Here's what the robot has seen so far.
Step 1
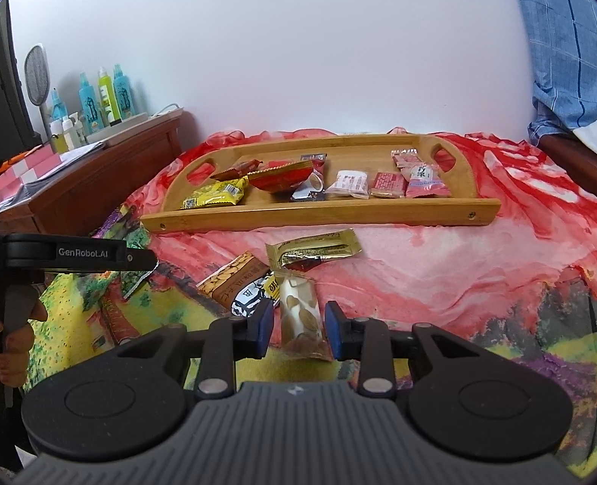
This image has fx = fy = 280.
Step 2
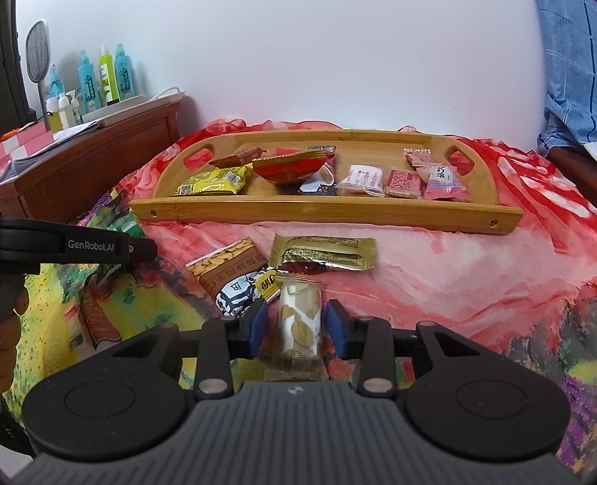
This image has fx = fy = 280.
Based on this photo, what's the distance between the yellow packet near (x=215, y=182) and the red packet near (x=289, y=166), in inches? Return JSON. {"value_in": 3.1}
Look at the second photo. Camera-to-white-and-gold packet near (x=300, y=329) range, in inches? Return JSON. {"value_in": 5.2}
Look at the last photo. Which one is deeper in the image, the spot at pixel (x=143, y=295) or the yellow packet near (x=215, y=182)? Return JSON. {"value": "yellow packet near (x=215, y=182)"}
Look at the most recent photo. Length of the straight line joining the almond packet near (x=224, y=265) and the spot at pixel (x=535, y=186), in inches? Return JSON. {"value_in": 16.6}
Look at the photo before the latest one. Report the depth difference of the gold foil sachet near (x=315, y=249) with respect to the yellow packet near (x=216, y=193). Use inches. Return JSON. {"value_in": -2.9}
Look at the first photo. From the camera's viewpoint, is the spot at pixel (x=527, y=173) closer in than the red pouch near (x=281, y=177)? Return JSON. {"value": false}
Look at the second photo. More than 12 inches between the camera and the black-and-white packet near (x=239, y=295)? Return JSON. {"value": false}
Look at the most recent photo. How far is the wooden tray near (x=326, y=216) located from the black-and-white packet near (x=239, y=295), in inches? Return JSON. {"value_in": 4.0}
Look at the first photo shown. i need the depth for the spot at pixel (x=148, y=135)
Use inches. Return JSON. {"value_in": 21.9}
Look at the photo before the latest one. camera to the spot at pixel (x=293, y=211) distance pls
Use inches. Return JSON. {"value_in": 10.2}
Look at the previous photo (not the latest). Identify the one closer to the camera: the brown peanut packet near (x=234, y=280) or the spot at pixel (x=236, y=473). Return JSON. {"value": "spot at pixel (x=236, y=473)"}
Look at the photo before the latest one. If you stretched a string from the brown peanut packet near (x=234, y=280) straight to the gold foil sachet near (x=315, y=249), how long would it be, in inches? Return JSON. {"value_in": 2.8}
